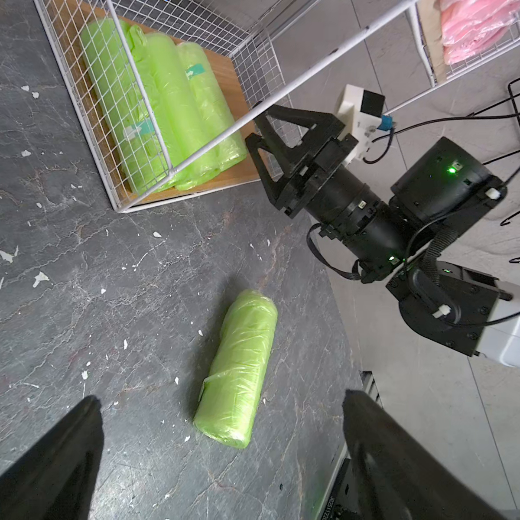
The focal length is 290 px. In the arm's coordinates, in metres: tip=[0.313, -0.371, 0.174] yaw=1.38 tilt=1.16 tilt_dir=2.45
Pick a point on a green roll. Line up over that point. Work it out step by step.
Green roll: pixel (232, 385)
Going straight down, the gripper lands at: (48, 409)
Error right in the picture ≈ 0.137 m
Error up in the picture ≈ 0.017 m
Picture right, in the arm's axes = (cos(yaw), sin(yaw)) = (cos(1.38), sin(1.38)) = (0.190, 0.982)
Picture up, in the arm's axes = (-sin(yaw), cos(yaw)) = (-0.982, 0.190)
Move = error right · picture right + error up · picture up = 0.137 · (0.190, 0.982) + 0.017 · (-0.982, 0.190) = (0.009, 0.138) m
Target = tip + move = (0.313, -0.371) + (0.009, 0.138) = (0.322, -0.233) m
Distance to move = √(0.009² + 0.138²) = 0.138 m
Lined up to begin with (within 0.02 m)? 0.138 ≥ 0.02, so no
